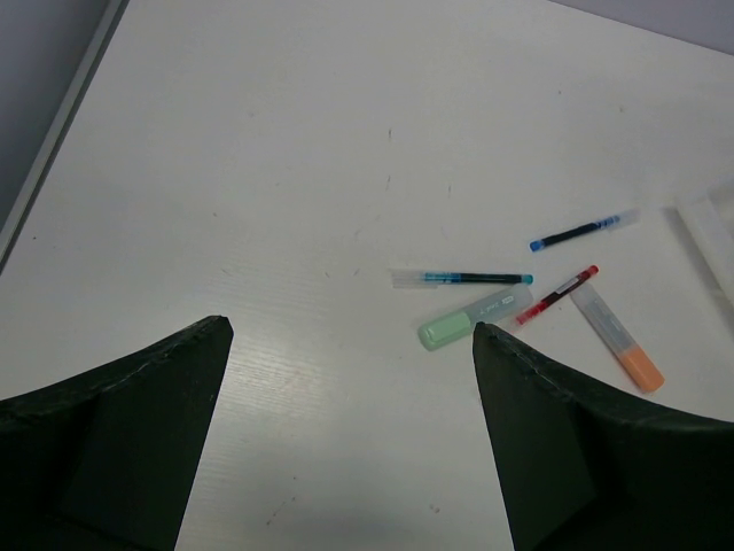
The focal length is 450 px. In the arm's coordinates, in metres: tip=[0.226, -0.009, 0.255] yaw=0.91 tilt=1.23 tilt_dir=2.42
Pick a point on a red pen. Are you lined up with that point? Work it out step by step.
Red pen: at (521, 320)
Spot straight below the gripper: (306, 395)
Error right in the image ~ 0.198 m
Error up in the image ~ 0.074 m
Image right, in the arm's axes = (cos(yaw), sin(yaw)) = (cos(0.91), sin(0.91)) = (0.614, 0.790)
Image up, in the arm's axes = (-sin(yaw), cos(yaw)) = (-0.790, 0.614)
Move = error right * image right + error up * image up = 0.198 * (0.614, 0.790) + 0.074 * (-0.790, 0.614) = (0.063, 0.202) m
Target = tip + move = (0.226, -0.009) + (0.063, 0.202) = (0.289, 0.193) m
Length of the move = sqrt(0.063**2 + 0.202**2) = 0.212 m
Lined up (within 0.02 m)? 0.212 >= 0.02, so no
